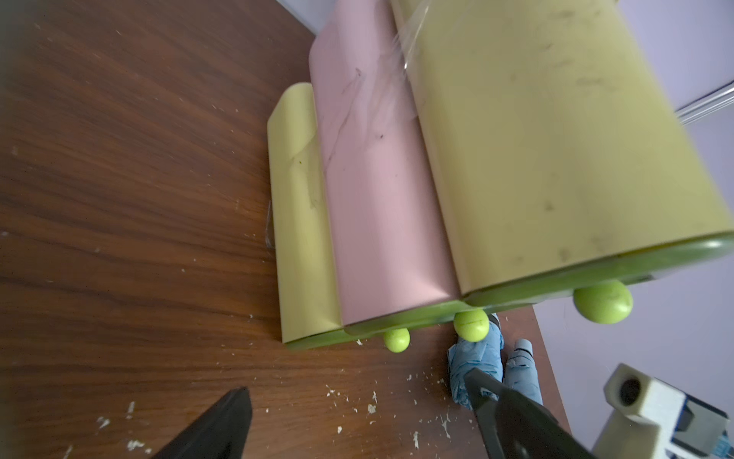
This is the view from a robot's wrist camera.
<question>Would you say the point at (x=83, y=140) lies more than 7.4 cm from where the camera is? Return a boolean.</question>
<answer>True</answer>
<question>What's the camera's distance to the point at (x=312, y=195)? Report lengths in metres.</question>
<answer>About 0.188 m</answer>
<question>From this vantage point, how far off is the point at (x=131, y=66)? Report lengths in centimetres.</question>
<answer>About 19.8 cm</answer>
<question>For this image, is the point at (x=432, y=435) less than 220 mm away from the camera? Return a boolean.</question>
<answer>False</answer>
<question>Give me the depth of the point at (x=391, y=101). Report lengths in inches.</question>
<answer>About 5.4 in</answer>
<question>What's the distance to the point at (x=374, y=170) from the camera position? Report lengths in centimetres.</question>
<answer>About 13.6 cm</answer>
